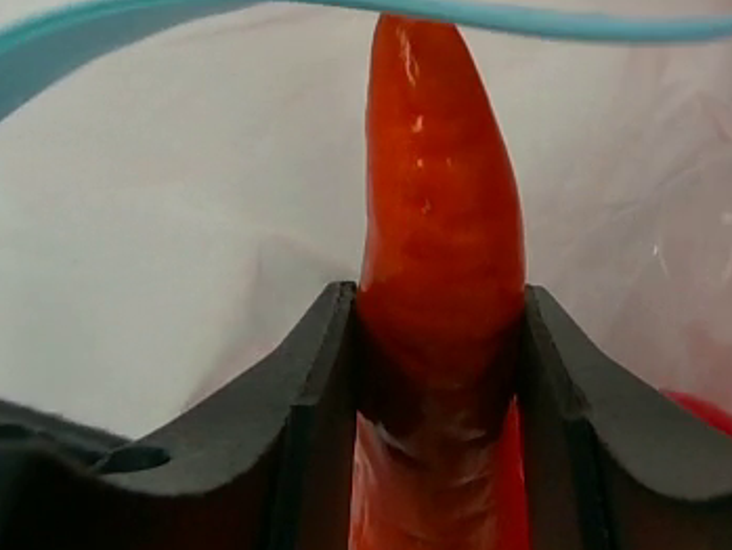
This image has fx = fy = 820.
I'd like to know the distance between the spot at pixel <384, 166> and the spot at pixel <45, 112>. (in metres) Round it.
about 0.41 m

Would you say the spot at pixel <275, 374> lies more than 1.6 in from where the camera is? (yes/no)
yes

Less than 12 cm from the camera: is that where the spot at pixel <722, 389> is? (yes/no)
no

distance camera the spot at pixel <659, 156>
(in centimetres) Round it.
about 28 cm

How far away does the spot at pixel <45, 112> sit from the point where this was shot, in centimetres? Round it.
about 47 cm

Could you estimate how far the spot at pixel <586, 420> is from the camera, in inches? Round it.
about 3 in

